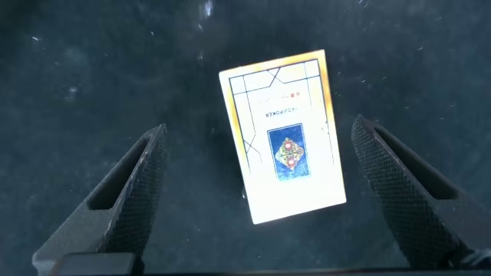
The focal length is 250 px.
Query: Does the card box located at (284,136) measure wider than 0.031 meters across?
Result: yes
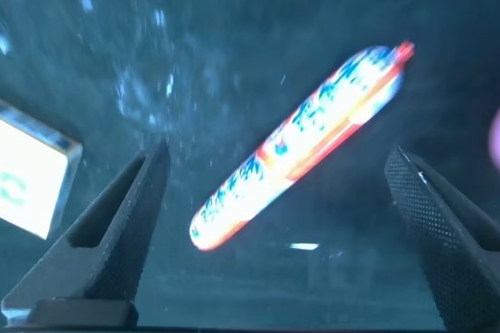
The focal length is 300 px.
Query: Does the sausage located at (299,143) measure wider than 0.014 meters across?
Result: yes
